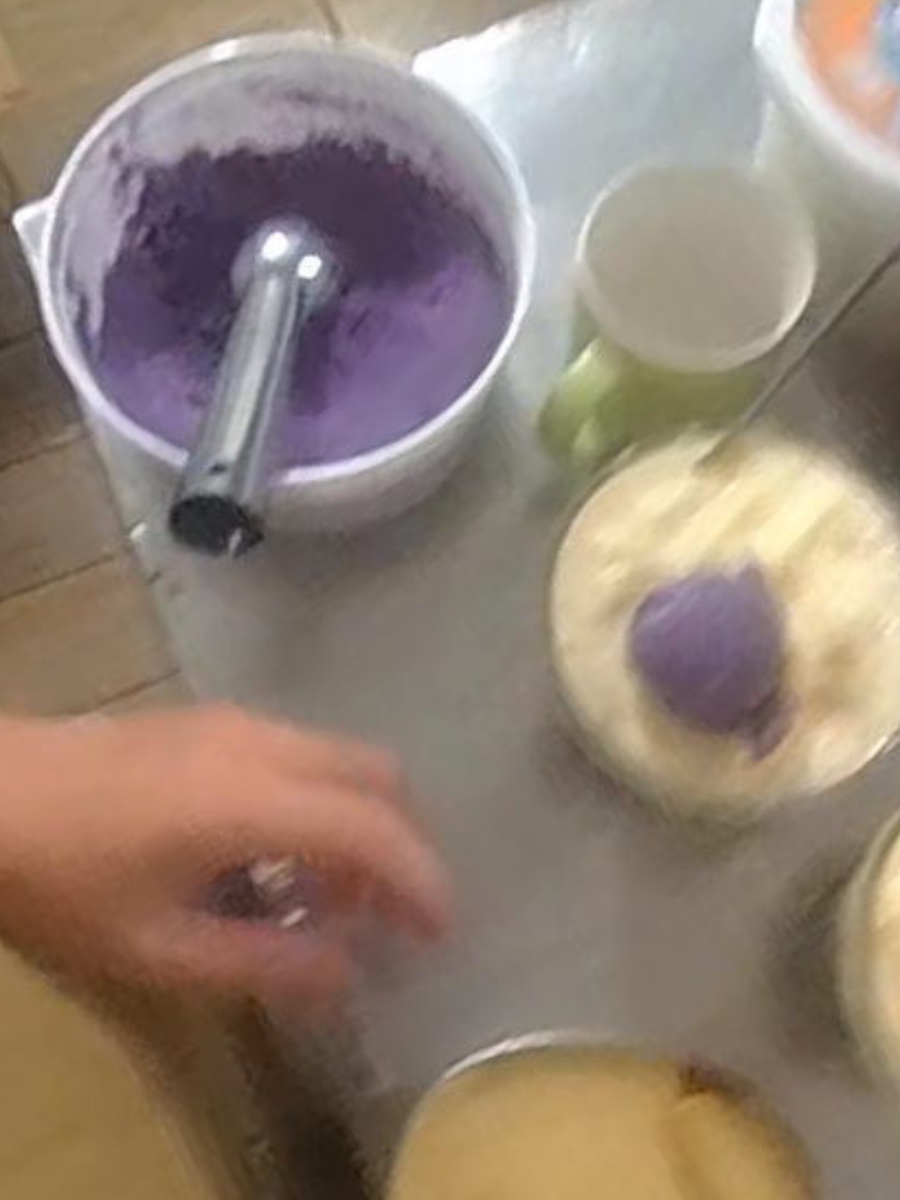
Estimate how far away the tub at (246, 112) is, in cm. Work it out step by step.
Edge pixels: (13, 231), (537, 231)
Physical size ≈ 19.8 cm
Size in the image = 537 - 13 = 524 px
Focal length ≈ 1410 px
Distance = focal length · physical size / size in the image = 1410 · 19.8 / 524 = 53.3 cm
